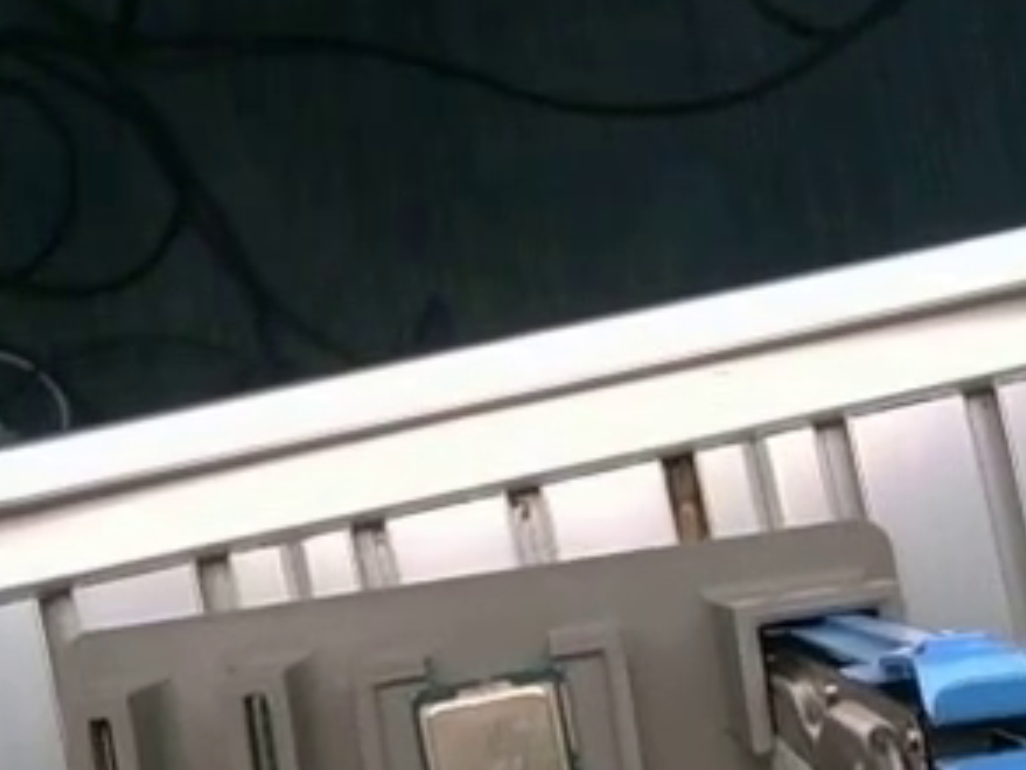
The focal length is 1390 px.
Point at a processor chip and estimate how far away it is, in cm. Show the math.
Position in the image: (498, 740)
Edges: (429, 768), (567, 745)
Span in the image = √((567 - 429)² + (768 - 745)²) = 140 px
Actual span ≈ 3.3 cm
Distance from the camera = focal length · actual span / span in the image = 1390 · 3.3 / 140 = 32.8 cm
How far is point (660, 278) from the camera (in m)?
1.178
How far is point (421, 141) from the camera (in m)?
1.172
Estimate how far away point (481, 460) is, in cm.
35.1
